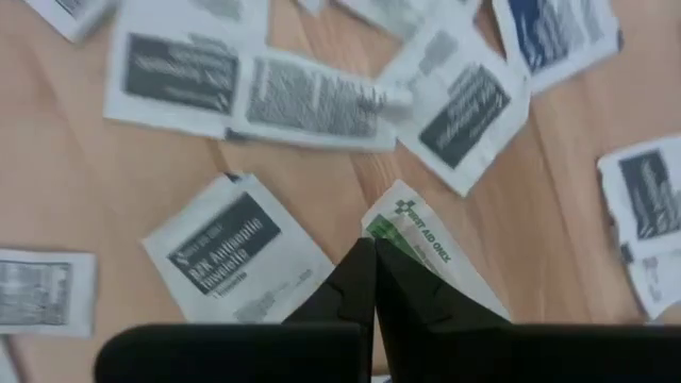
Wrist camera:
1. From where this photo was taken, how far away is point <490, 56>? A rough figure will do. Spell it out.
one hundred thirty-four millimetres
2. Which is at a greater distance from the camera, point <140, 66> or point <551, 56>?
point <551, 56>
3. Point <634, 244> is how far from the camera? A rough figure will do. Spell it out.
one hundred fifty-two millimetres
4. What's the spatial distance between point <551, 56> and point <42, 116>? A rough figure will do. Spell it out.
one hundred eighty-nine millimetres
